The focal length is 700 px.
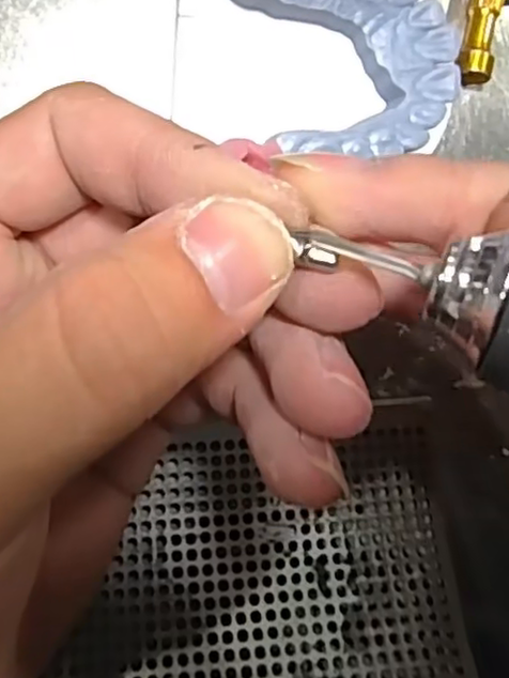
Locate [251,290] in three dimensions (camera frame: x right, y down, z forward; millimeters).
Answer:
(0, -7, 96)

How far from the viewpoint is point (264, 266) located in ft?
0.317

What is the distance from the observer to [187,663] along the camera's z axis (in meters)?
0.172

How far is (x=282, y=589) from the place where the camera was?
17.9cm

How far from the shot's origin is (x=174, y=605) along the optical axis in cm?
17.5

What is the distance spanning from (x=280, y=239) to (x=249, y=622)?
111 millimetres

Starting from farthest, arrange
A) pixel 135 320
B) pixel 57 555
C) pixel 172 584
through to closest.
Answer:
pixel 172 584 → pixel 57 555 → pixel 135 320

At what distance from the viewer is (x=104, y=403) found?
0.085 m

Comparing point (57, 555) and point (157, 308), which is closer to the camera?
point (157, 308)

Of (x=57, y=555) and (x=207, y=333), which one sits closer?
(x=207, y=333)

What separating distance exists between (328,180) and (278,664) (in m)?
0.120

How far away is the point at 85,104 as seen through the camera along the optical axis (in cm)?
11.1

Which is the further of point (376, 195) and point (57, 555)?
point (57, 555)

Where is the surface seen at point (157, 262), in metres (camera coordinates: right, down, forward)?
(-0.013, -0.010, 0.090)

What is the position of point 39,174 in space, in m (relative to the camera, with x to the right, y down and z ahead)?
(-0.037, -0.028, 0.113)

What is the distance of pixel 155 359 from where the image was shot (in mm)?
86

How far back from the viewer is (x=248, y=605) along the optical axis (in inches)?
6.99

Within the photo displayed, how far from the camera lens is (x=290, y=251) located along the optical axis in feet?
0.322

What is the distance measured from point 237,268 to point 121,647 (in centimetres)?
11.1

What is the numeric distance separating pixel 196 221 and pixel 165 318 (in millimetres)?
16

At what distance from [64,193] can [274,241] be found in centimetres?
4.3

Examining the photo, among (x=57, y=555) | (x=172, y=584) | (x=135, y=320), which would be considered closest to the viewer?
(x=135, y=320)
